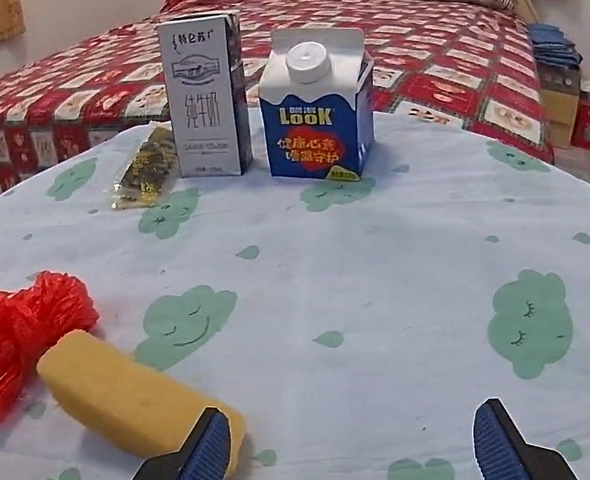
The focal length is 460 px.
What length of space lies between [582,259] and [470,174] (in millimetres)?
117

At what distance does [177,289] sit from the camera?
0.256 meters

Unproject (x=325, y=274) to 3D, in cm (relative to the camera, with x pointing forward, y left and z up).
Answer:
(25.3, -1.7, -1.9)

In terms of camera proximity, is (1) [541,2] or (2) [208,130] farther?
(1) [541,2]

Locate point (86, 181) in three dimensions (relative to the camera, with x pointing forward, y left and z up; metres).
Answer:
(0.376, 0.185, 0.055)

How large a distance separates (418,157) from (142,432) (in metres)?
0.295

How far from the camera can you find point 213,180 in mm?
357

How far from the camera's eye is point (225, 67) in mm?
321

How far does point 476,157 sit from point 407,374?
0.226 metres

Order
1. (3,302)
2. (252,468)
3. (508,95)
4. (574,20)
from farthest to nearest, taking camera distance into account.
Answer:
(574,20) → (508,95) → (3,302) → (252,468)

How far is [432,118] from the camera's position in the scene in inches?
19.63

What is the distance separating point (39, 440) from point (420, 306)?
7.88 inches

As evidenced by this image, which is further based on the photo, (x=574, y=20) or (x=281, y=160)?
(x=574, y=20)

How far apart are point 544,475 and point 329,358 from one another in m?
0.138

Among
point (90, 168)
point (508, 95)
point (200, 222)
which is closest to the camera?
point (200, 222)

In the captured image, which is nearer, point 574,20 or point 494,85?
point 494,85

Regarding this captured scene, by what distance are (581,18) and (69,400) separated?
255.7cm

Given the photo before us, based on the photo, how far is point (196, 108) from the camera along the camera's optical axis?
0.344 m

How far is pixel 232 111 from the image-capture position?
343 mm

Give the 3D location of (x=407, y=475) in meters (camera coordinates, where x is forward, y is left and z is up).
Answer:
(0.150, -0.041, -0.087)

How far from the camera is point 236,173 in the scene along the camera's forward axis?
36.9 centimetres

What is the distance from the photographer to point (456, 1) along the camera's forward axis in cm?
171.6

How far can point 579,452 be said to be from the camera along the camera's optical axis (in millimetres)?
141
